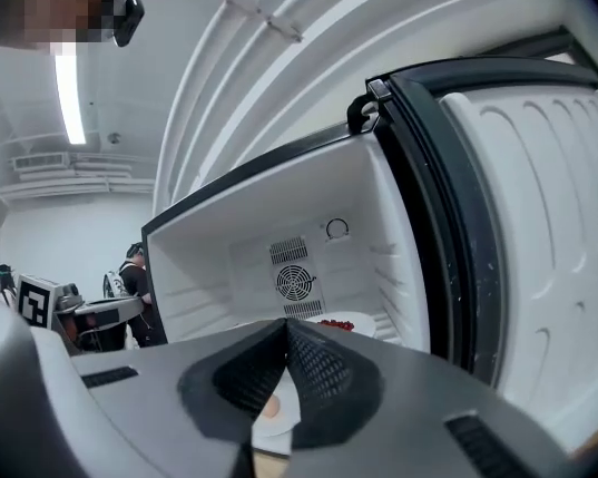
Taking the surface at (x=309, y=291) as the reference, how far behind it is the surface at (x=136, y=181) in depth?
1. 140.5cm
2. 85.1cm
1.
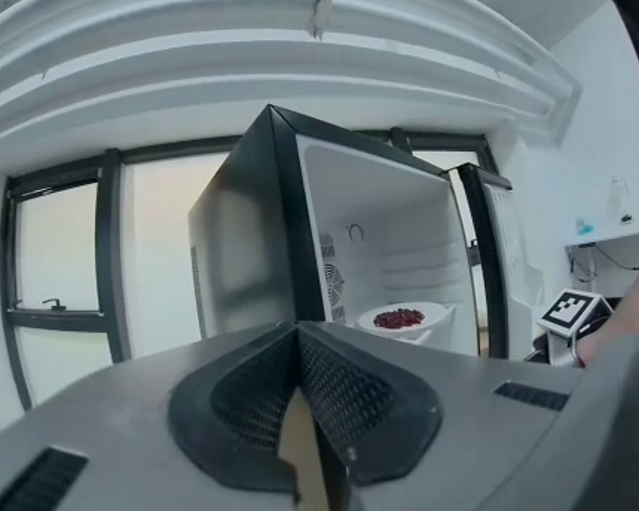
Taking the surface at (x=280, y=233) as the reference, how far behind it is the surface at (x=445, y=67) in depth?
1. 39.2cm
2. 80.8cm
2.
